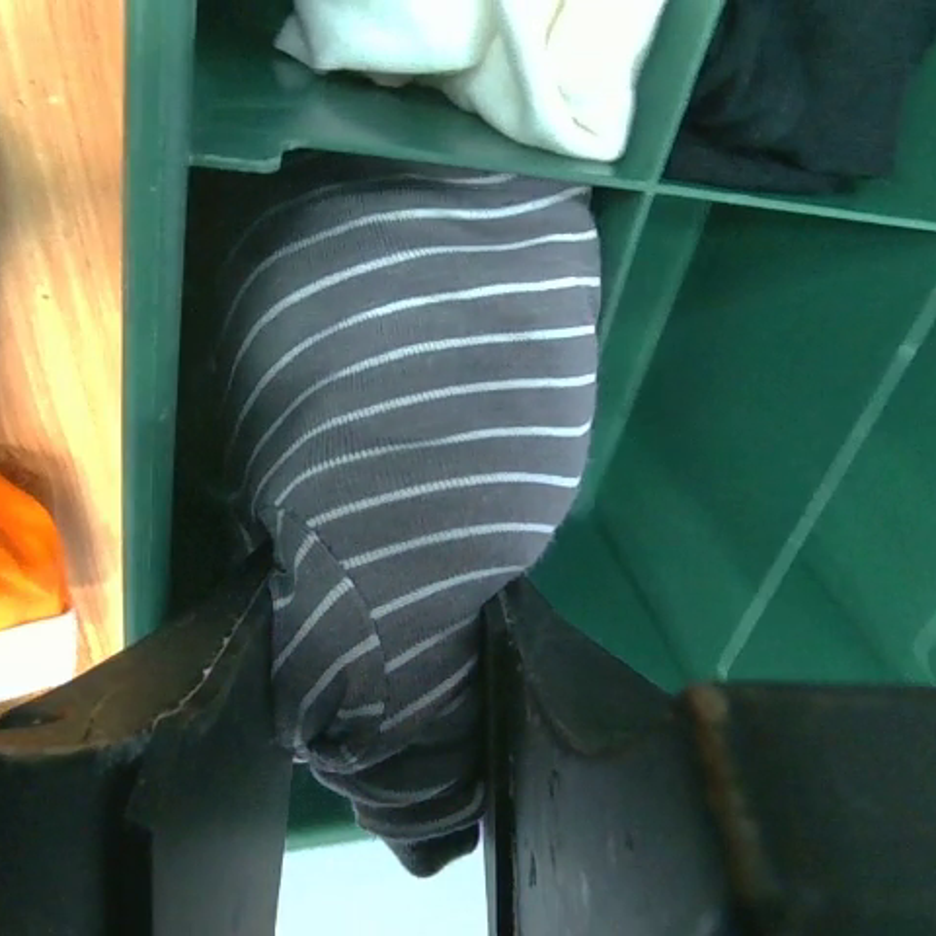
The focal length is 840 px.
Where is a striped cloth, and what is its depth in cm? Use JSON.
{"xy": [404, 355], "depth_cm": 11.0}
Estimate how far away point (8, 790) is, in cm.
4.6
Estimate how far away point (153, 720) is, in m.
0.075
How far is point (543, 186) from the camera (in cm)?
11.7
